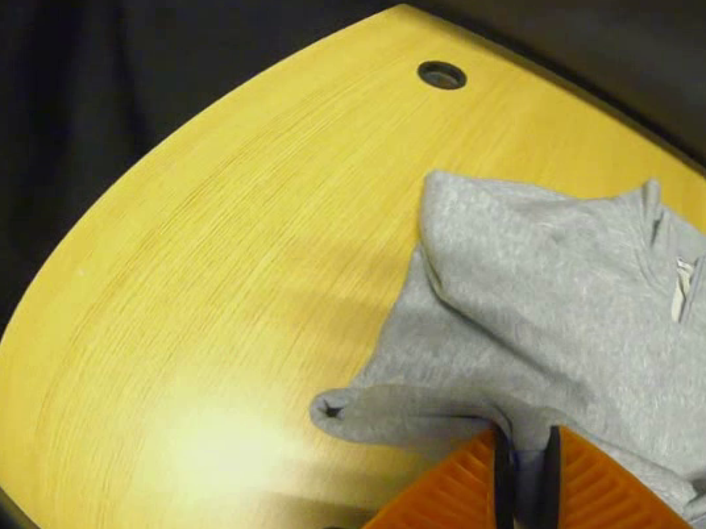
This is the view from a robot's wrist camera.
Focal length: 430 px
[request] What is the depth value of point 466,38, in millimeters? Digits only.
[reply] 423
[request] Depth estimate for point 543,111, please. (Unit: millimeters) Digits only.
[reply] 379
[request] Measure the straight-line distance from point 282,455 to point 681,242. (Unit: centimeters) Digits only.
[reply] 37.6
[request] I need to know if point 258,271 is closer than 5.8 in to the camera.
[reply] No
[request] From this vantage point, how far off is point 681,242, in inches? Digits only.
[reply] 11.5
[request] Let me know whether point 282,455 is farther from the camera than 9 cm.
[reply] Yes
